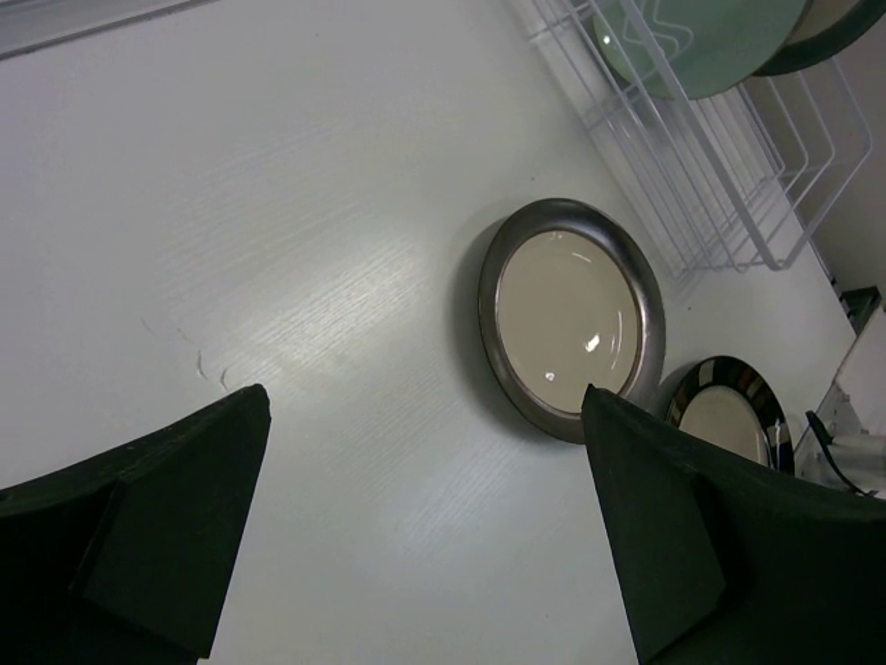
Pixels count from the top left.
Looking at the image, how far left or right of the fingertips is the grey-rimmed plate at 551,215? Roughly 0.102 metres to the right for the grey-rimmed plate at 551,215.
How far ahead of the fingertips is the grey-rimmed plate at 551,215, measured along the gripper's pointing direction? About 0.312 metres, forward only.
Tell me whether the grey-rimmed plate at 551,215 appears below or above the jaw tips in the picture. The grey-rimmed plate at 551,215 appears above the jaw tips in the picture.
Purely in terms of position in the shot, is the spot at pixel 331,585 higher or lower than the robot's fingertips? The spot at pixel 331,585 is lower in the shot.
